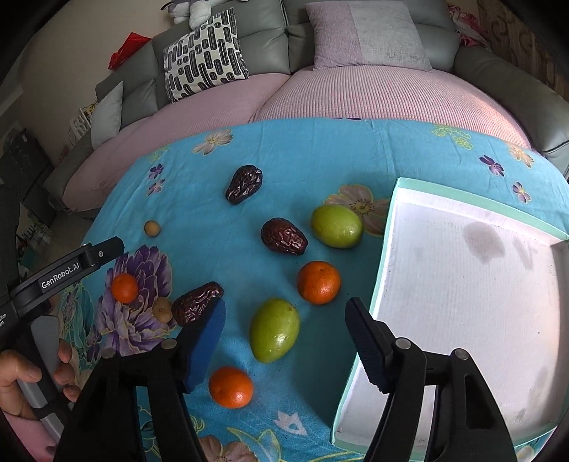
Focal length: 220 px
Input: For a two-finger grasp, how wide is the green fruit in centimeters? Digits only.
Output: 4
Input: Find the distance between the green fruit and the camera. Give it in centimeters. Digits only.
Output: 15
